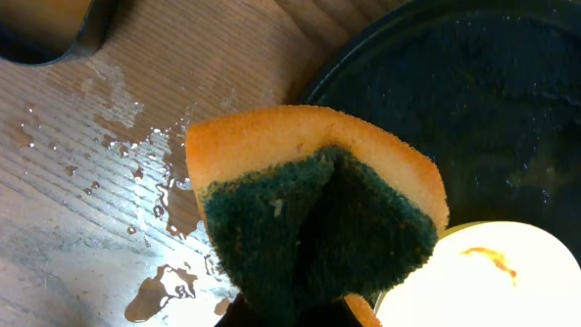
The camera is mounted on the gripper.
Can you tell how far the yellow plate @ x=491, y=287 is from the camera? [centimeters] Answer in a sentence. The yellow plate @ x=491, y=287 sits 25.2 cm from the camera.
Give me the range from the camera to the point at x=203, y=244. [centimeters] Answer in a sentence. In this image, the depth of the point at x=203, y=244 is roughly 22.7 cm.
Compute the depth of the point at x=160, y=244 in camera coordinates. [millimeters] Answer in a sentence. The estimated depth of the point at x=160, y=244 from the camera is 223 mm.
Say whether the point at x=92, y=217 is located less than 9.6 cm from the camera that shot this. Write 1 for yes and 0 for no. 0
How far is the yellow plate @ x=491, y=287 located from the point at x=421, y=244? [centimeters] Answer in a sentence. The vector from the yellow plate @ x=491, y=287 to the point at x=421, y=244 has a length of 24.6 cm.
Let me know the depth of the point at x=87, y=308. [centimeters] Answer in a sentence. The point at x=87, y=308 has a depth from the camera of 22.5 cm.
